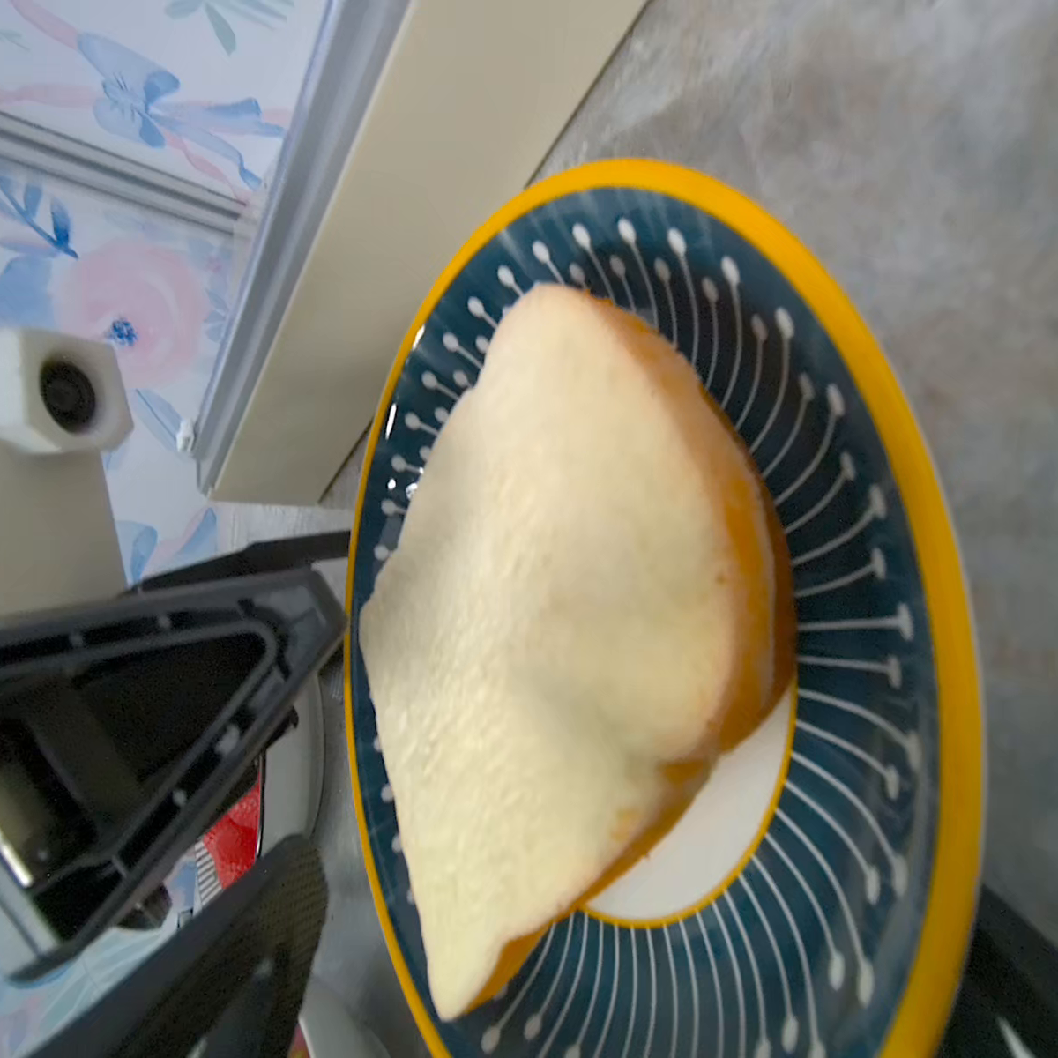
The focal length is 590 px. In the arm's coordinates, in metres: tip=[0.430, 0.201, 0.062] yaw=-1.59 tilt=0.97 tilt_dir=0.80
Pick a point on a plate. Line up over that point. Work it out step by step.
Plate: pixel (779, 935)
Where the gripper would land: (749, 818)
Offset right in the picture ~ 0.013 m
Offset up in the picture ~ -0.013 m
Picture right, in the arm's axes = (cos(yaw), sin(yaw)) = (cos(-1.59), sin(-1.59)) = (-0.019, -1.000)
Picture up, in the arm's axes = (-sin(yaw), cos(yaw)) = (1.000, -0.019)
Move = offset right * picture right + offset up * picture up = 0.013 * (-0.019, -1.000) + (-0.013) * (1.000, -0.019) = (-0.013, -0.013) m
Target = tip + move = (0.430, 0.201) + (-0.013, -0.013) = (0.417, 0.188) m
Length of the move = sqrt((-0.013)**2 + (-0.013)**2) = 0.018 m
Already lined up (within 0.02 m)? 0.018 < 0.02, so yes
